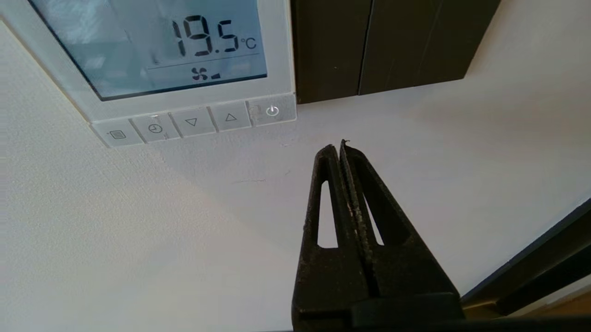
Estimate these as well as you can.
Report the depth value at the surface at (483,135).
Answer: 20.9 centimeters
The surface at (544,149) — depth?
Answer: 24.0 centimeters
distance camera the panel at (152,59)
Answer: 10.5 centimeters
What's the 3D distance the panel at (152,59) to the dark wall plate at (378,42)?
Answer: 8.7 centimeters
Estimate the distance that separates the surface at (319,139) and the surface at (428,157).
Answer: 8.9 centimeters
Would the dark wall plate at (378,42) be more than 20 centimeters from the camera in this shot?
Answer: nope
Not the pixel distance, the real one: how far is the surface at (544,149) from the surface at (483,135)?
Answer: 7.7 centimeters
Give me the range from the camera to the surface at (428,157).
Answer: 21.5 centimeters
